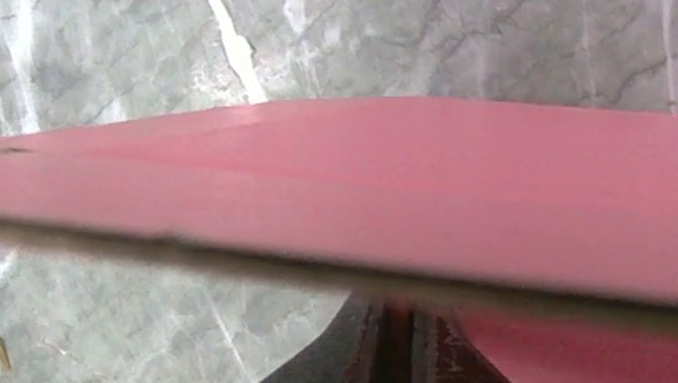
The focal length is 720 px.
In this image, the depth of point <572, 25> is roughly 137 mm.
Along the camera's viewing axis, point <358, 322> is 114 mm out.
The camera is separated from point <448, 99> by 149 mm.
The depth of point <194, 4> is 171 mm.
